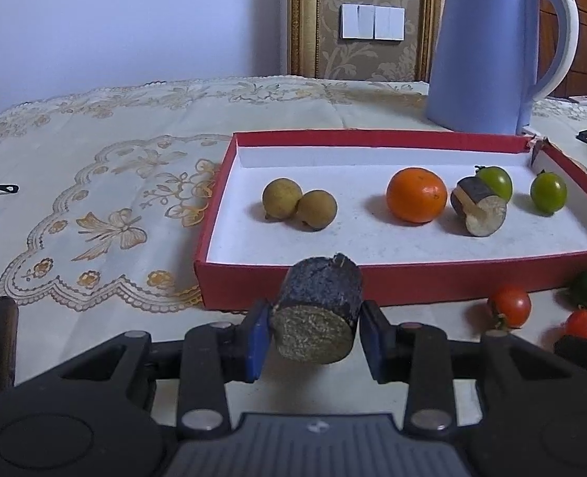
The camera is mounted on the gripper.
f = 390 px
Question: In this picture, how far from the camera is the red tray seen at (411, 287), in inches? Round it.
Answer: About 8in from the camera.

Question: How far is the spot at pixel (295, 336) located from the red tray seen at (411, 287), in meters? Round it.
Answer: It's about 0.09m.

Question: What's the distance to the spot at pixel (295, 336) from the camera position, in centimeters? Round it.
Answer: Depth: 14cm.

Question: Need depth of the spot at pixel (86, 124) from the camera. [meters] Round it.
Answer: 0.49m, roughly.

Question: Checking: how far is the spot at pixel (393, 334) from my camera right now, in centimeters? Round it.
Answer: 10cm from the camera.

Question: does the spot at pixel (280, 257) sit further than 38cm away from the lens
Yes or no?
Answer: no

